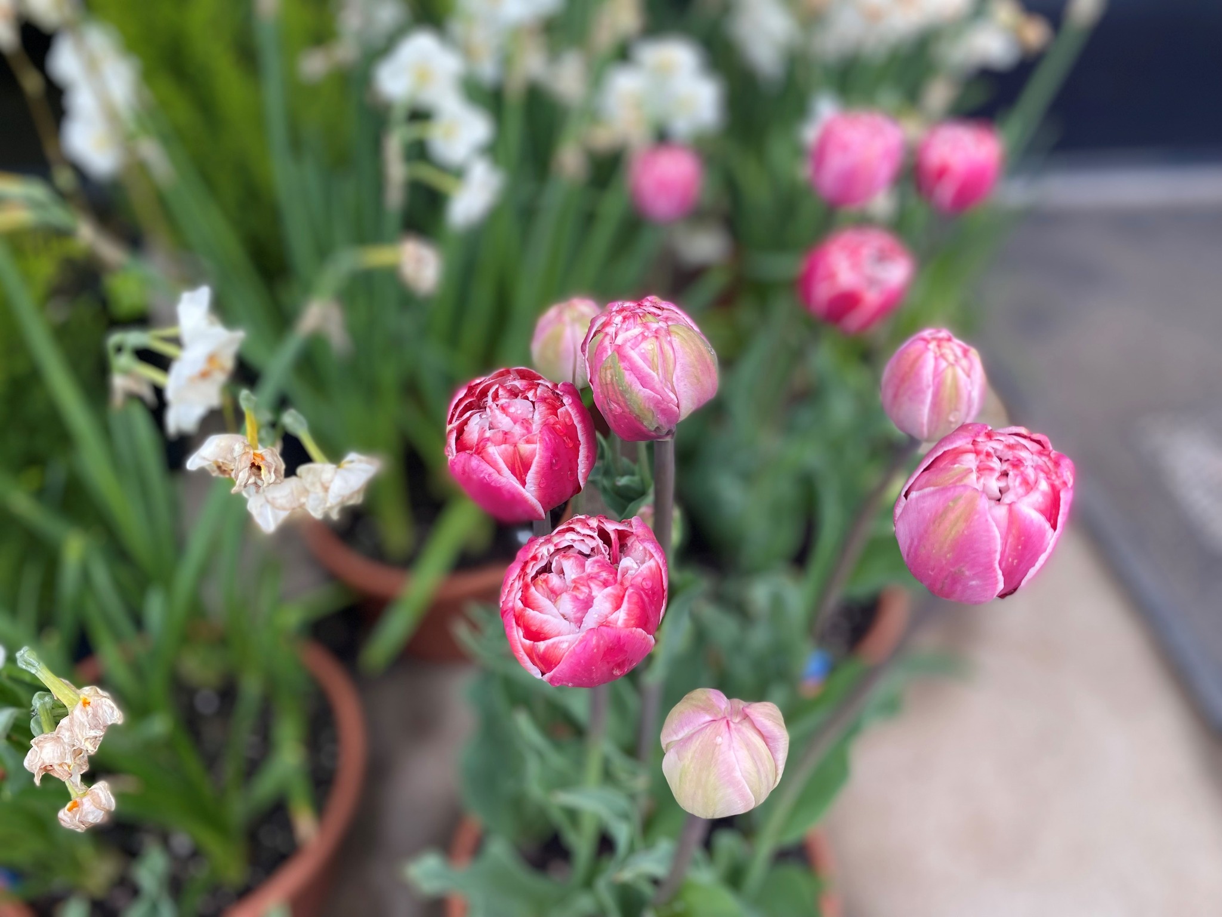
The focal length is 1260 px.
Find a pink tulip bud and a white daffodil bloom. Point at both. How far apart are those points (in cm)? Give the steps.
Pink tulip bud: pixel (983, 511), depth ≈ 38.2 cm
White daffodil bloom: pixel (198, 363), depth ≈ 47.7 cm
Difference in the image plane ≈ 27.5 cm
Depth difference = 47.7 − 38.2 = 9.5 cm
Total distance = √(difference in the image plane² + depth difference²) = √(27.5² + 9.5²) = 29.1 cm
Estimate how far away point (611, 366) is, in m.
0.379
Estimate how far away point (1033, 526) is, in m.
0.388
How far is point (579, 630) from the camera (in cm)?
37.9
